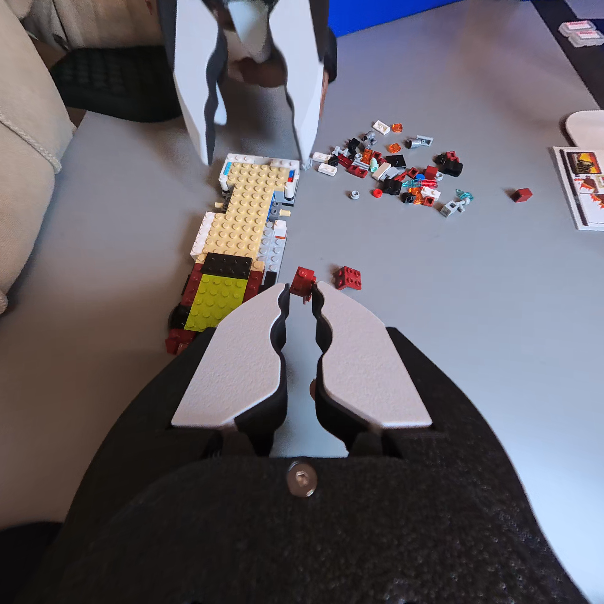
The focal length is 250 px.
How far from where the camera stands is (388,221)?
0.719ft

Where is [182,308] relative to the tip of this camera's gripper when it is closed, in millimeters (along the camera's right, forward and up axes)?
(-78, 21, -12)

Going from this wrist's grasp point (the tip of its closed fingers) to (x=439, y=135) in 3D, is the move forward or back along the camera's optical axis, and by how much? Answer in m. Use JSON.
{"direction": "forward", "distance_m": 0.115}

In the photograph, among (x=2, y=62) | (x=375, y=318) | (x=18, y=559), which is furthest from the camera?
(x=2, y=62)

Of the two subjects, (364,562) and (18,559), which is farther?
(18,559)

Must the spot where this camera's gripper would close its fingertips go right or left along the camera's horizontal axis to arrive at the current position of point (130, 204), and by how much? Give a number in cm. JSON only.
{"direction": "left", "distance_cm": 15.5}

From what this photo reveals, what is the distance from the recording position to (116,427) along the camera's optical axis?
0.205 ft

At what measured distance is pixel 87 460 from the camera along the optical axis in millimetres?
154

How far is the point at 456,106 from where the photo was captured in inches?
10.85

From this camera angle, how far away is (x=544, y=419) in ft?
0.52

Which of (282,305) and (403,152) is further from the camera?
(403,152)

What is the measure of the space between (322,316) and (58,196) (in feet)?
0.94

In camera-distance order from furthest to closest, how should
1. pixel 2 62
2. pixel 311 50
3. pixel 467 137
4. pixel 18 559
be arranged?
1. pixel 467 137
2. pixel 2 62
3. pixel 311 50
4. pixel 18 559

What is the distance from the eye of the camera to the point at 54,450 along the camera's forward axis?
0.511 ft

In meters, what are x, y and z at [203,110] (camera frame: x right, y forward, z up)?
(-0.068, 0.174, 0.131)

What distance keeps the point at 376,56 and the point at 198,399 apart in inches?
16.89

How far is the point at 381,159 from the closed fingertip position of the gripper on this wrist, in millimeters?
179

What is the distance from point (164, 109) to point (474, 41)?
15.42 inches

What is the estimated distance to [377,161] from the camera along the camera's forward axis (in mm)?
242

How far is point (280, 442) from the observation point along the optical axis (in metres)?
0.16

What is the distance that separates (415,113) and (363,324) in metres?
0.29

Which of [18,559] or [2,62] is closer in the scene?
[18,559]

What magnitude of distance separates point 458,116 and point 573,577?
14.46 inches

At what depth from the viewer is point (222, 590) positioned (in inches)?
1.47

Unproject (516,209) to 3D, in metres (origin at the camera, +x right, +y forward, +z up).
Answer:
(0.188, 0.222, 0.081)

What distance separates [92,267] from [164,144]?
146 mm

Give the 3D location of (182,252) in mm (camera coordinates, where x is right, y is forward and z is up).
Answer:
(-99, 209, 41)
